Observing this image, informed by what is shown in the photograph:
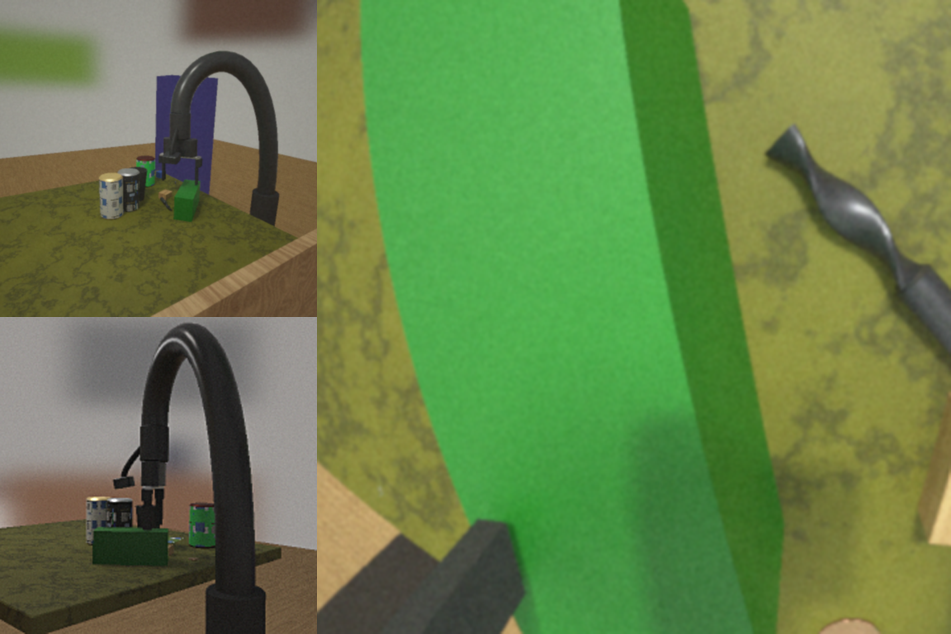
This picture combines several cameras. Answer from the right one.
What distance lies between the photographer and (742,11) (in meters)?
0.138

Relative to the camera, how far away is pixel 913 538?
156mm

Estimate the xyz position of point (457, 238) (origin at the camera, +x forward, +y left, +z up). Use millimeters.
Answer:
(98, 32, 13)

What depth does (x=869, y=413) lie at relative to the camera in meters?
0.152

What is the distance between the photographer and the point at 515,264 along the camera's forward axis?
0.095m

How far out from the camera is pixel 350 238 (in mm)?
193

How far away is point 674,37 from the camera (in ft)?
0.390

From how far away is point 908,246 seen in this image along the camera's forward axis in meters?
0.139

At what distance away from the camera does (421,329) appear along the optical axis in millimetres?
104

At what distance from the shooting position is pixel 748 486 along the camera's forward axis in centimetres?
12.3

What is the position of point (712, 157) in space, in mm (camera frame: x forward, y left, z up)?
(148, -20, 42)

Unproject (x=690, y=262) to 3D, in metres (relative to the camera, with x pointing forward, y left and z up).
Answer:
(0.106, -0.010, 0.010)
